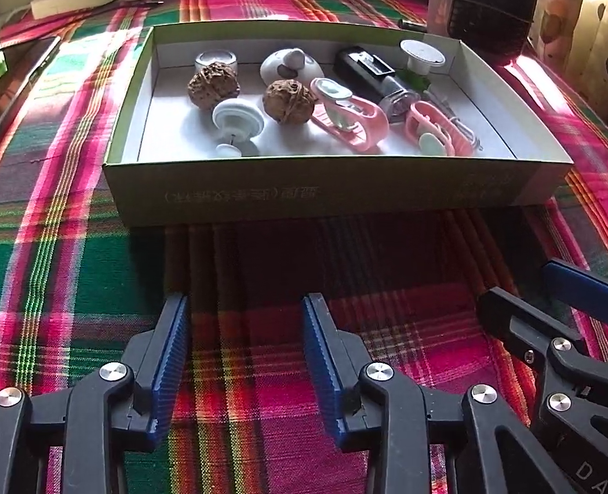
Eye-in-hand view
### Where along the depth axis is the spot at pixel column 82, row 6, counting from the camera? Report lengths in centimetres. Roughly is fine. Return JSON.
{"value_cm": 30}

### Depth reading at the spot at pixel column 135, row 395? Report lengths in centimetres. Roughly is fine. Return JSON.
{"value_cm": 7}

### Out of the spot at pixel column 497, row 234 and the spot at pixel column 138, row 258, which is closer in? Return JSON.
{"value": "spot at pixel column 138, row 258"}

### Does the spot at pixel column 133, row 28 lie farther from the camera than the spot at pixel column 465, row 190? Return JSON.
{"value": true}

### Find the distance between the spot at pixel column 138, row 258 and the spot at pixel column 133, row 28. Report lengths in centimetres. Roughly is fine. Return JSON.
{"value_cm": 26}

